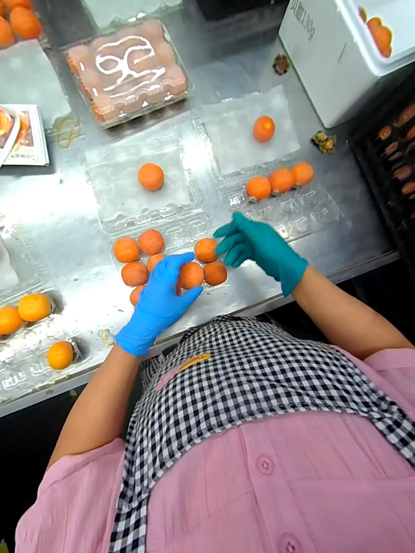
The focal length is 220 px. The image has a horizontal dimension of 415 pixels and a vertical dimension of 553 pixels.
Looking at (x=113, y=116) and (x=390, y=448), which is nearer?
(x=390, y=448)

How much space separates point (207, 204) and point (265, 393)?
0.402 meters

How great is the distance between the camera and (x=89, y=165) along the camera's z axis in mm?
444

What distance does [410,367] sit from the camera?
260 mm

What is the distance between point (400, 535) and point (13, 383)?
1.954 ft

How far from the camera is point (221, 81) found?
50.4 centimetres

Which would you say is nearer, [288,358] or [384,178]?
[288,358]

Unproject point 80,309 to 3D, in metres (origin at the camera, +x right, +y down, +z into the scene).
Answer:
(-0.271, 0.069, 0.461)

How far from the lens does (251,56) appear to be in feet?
1.710

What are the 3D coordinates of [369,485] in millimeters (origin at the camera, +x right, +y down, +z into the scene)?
(109, 141, 146)

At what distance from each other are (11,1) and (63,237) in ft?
1.510

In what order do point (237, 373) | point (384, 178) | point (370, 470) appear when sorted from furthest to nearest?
point (384, 178)
point (237, 373)
point (370, 470)

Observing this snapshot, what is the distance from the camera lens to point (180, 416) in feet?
0.658

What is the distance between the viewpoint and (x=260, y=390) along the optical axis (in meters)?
0.203

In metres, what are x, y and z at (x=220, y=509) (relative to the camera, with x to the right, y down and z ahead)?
(0.009, 0.160, 0.149)

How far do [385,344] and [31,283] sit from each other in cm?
63.7

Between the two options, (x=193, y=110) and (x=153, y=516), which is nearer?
(x=153, y=516)

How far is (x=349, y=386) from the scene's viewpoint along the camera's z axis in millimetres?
202

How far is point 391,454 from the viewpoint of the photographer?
15.8cm

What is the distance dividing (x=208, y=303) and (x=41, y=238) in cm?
38.0

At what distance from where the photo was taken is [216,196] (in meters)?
0.495

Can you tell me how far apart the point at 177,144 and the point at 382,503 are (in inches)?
22.98

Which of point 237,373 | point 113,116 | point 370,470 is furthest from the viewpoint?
point 113,116
